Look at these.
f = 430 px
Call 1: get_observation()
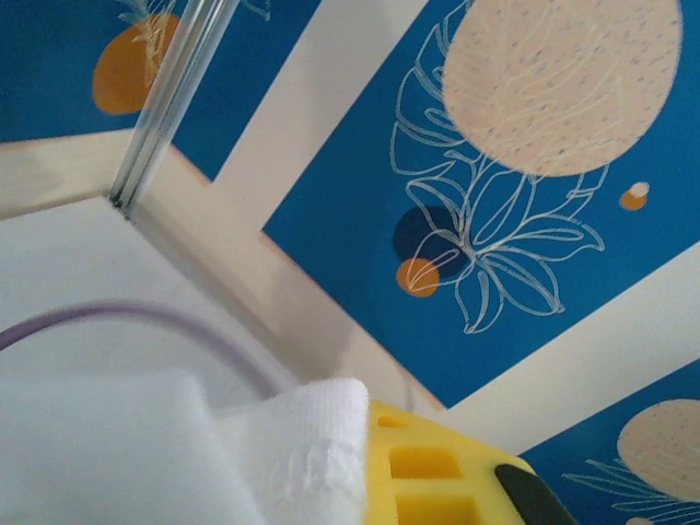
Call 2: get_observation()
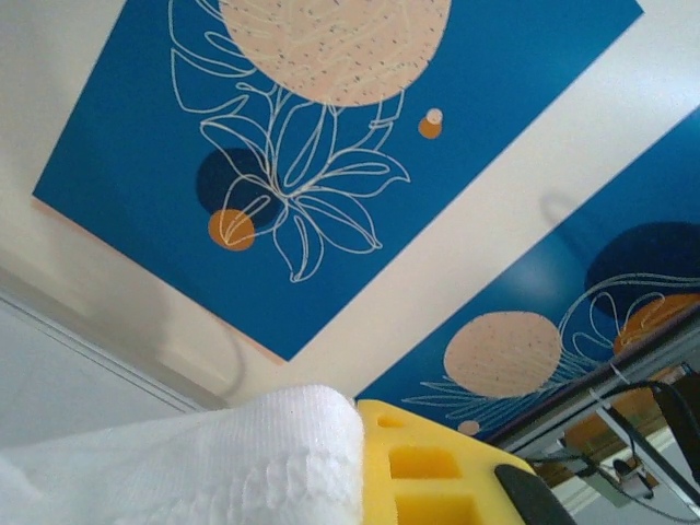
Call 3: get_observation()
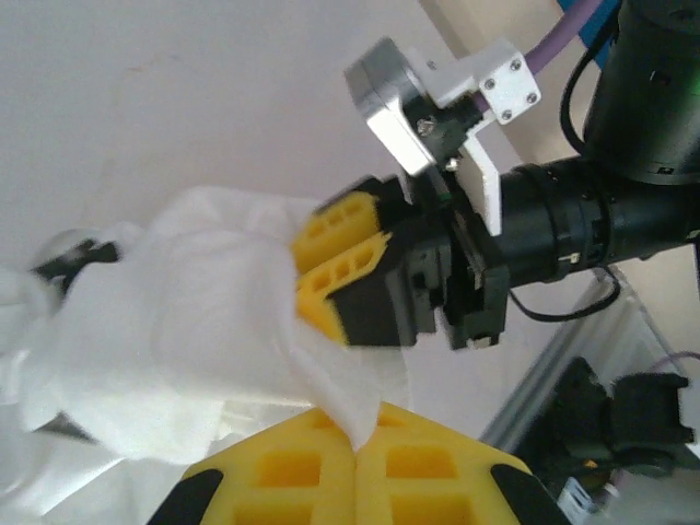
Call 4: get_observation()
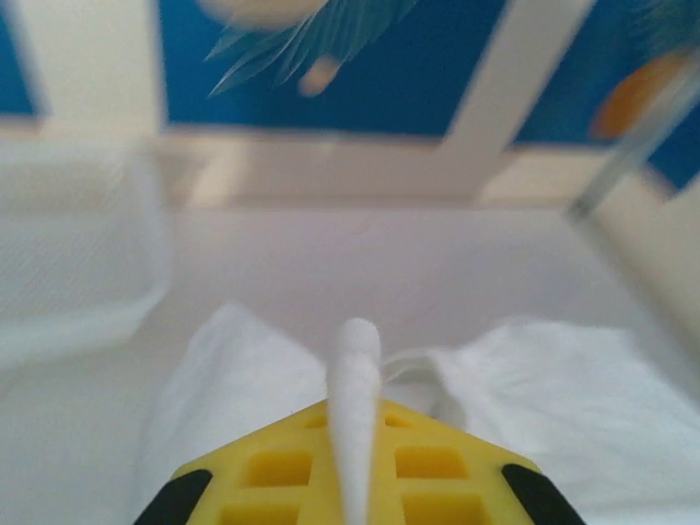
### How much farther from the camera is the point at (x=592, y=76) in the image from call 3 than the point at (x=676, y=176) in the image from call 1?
114 mm

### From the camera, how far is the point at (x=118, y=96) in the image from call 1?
587 mm

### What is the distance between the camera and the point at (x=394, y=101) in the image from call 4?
598 mm

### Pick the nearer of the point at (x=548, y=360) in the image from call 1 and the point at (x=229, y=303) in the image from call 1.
the point at (x=548, y=360) in the image from call 1

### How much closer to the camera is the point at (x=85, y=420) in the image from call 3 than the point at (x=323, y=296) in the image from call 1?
474 mm

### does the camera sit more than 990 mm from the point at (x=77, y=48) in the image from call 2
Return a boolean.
false

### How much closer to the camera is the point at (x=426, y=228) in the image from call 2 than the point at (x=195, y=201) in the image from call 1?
171 mm

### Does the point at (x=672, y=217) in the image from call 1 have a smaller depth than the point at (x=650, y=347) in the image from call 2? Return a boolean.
true

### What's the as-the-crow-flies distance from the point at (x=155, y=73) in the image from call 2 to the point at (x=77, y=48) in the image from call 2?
87 mm

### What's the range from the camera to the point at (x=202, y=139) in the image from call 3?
388 mm

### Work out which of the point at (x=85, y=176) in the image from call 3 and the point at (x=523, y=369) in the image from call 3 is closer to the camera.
the point at (x=85, y=176) in the image from call 3

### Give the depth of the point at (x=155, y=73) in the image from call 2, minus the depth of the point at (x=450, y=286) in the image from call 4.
-175 mm

